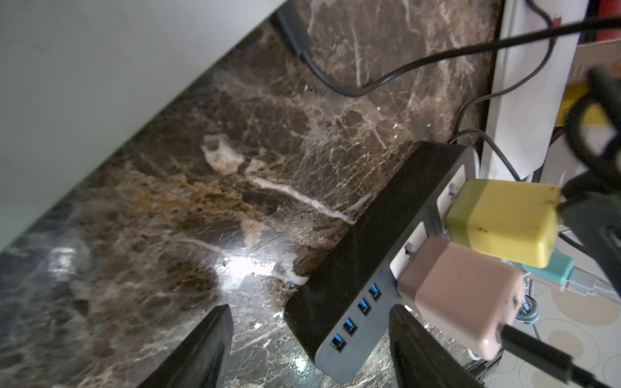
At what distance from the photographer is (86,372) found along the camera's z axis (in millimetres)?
81

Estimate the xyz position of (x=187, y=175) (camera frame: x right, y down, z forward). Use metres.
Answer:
(-0.046, -0.007, 0.084)

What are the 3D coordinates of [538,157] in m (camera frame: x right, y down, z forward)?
(0.314, -0.046, 0.295)

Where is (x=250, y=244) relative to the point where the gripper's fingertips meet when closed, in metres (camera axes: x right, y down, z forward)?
(-0.028, -0.027, 0.010)

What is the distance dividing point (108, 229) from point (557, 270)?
0.361 meters

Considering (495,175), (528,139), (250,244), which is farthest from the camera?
(528,139)

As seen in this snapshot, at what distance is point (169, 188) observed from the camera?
82 mm

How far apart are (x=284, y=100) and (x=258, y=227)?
0.057 metres

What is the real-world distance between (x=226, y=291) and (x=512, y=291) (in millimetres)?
138

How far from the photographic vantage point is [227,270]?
0.102 m

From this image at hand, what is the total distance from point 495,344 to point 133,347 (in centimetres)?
15.9

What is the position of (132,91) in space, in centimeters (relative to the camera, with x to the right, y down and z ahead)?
(-4.9, -2.6, 6.0)

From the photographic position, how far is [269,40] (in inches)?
3.48

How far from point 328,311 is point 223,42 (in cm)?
11.8

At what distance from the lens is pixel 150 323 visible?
8.9cm

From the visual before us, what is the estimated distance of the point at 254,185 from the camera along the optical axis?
9.9cm

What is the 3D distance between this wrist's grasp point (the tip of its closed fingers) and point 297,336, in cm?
2.9

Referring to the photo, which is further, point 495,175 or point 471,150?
point 495,175

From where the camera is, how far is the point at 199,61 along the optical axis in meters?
0.067

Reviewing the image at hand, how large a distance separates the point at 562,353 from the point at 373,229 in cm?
8.5

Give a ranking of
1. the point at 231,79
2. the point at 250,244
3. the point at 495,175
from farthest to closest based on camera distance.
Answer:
the point at 495,175 > the point at 250,244 > the point at 231,79

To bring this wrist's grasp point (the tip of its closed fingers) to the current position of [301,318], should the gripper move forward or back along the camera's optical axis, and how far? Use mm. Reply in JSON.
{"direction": "forward", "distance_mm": 22}

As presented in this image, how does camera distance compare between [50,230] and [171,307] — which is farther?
[171,307]

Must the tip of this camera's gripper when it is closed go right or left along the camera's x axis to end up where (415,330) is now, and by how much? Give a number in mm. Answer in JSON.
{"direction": "right", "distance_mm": 38}

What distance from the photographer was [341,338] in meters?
0.112

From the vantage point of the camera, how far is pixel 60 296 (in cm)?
7.2

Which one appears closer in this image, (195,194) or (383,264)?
(195,194)
